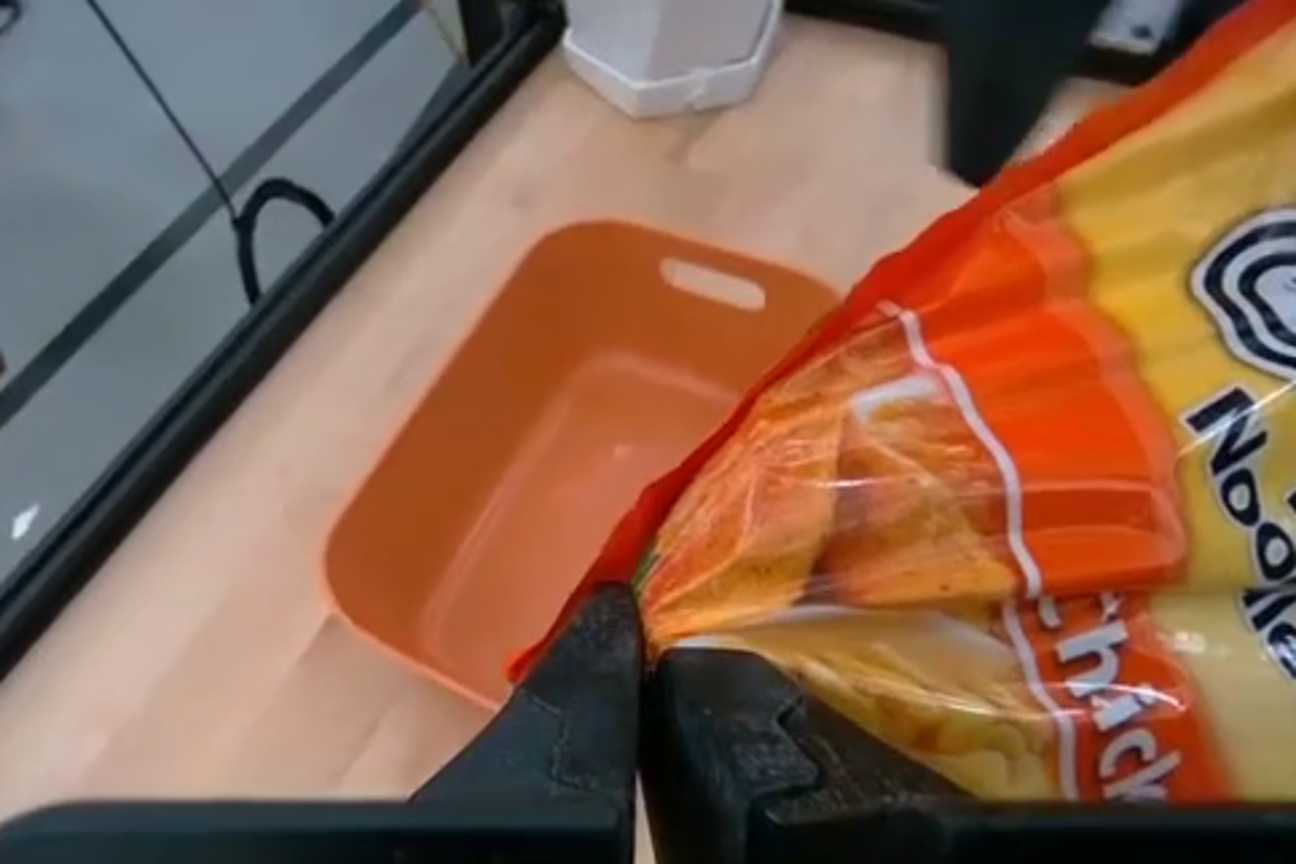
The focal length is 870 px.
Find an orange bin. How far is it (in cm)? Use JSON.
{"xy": [637, 326], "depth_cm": 39.9}
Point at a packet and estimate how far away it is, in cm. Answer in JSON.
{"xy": [1037, 516], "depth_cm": 9.4}
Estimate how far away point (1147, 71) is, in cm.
47.3
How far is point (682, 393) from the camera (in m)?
0.41
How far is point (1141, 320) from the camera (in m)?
0.10
